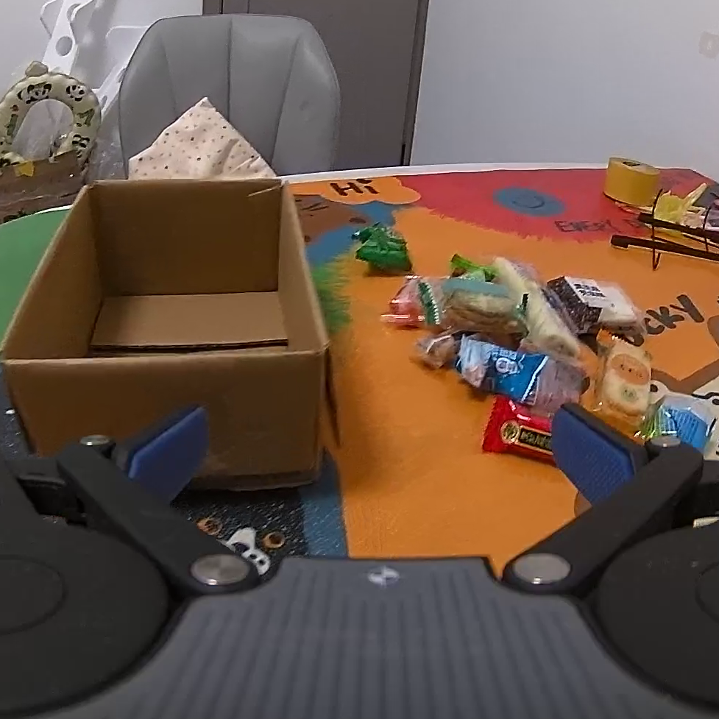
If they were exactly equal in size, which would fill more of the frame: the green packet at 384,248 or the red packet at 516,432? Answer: the red packet
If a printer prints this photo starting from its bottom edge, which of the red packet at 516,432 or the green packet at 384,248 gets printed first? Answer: the red packet
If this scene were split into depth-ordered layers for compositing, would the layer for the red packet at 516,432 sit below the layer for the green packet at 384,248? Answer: no
